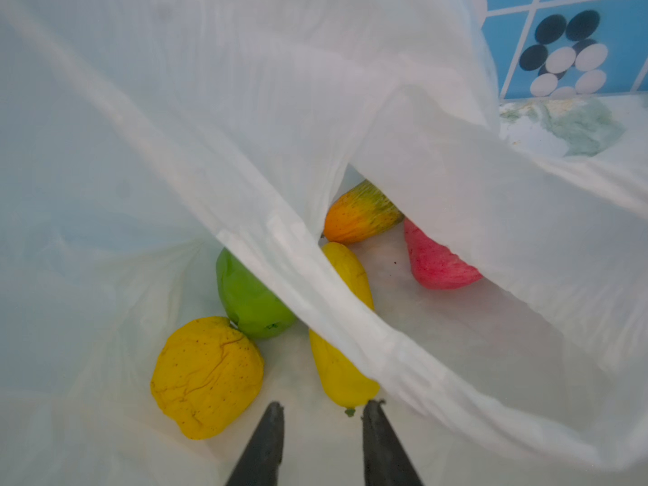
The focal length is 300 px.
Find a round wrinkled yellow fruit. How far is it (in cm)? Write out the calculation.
Position in the image: (207, 377)
Edges: (170, 336), (241, 412)
Size in pixels = √((241 − 170)² + (412 − 336)²) = 104 px
Physical size ≈ 7.0 cm
Depth = focal length × physical size ÷ size in pixels = 300 × 7.0 ÷ 104 = 20.2 cm
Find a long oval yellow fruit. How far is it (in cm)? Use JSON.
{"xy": [349, 388], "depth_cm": 19.5}
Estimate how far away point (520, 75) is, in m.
0.337
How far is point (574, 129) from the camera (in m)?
0.288
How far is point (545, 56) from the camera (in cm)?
31.6
